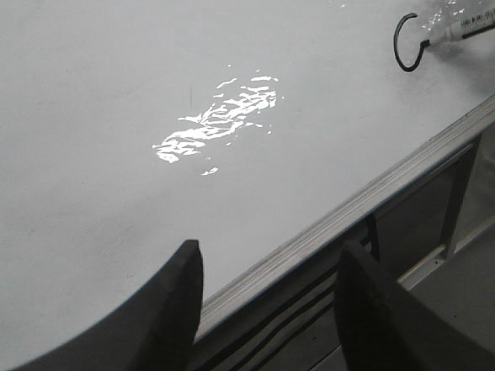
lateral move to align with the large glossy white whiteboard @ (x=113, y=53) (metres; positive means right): -0.096
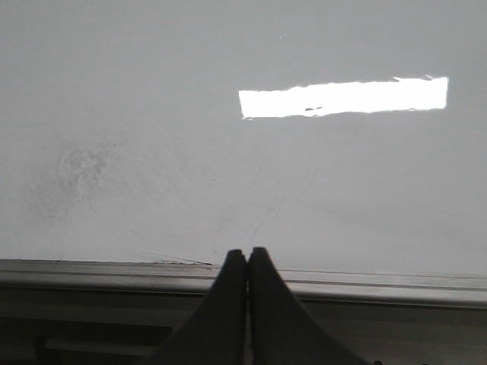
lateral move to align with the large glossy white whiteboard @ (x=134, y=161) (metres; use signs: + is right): -0.098
